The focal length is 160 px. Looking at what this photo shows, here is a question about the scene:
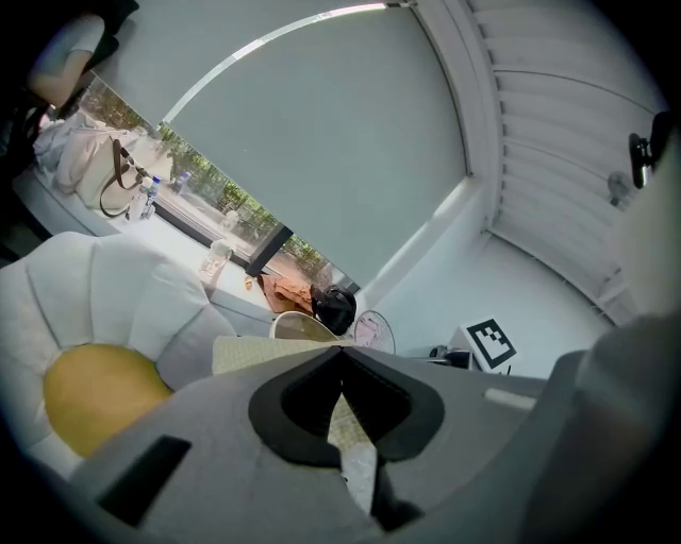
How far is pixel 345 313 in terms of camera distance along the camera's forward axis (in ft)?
3.90

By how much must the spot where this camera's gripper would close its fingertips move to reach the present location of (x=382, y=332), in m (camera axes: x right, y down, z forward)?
(0.390, 0.573, 1.347)

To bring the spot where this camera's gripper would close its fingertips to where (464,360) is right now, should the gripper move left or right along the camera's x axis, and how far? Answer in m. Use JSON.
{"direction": "right", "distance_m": 0.120}

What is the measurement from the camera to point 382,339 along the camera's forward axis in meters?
1.42

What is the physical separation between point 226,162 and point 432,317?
2517mm

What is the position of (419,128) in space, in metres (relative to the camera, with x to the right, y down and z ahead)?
(0.572, -1.015, 0.881)

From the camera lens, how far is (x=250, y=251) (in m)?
1.00

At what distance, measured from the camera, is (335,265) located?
119.7cm

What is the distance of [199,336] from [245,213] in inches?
35.94

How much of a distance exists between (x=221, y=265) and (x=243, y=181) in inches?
15.99

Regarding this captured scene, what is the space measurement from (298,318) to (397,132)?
1367mm

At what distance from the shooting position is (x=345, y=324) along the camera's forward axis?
121.5 centimetres

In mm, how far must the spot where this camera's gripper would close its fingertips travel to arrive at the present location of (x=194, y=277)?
688

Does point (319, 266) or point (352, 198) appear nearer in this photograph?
point (352, 198)

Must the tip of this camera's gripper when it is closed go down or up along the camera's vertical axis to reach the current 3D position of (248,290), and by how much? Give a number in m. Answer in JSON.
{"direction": "down", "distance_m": 0.079}

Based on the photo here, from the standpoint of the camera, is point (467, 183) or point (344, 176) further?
point (467, 183)

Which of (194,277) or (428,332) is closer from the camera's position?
(194,277)

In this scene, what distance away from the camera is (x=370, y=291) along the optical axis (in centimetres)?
149.8

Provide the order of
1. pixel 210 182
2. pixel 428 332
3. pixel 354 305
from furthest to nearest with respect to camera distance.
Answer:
pixel 428 332
pixel 354 305
pixel 210 182

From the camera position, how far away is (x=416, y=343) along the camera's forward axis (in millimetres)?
1910

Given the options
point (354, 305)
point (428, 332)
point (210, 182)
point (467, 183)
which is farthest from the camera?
point (428, 332)

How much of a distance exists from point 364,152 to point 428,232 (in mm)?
1012

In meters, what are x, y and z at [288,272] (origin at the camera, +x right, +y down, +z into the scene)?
(-0.417, 0.044, 1.250)

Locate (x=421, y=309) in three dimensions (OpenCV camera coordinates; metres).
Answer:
(1.125, 0.596, 2.064)

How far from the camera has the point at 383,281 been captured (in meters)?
1.48

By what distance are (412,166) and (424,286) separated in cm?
135.0

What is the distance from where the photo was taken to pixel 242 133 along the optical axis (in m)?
0.52
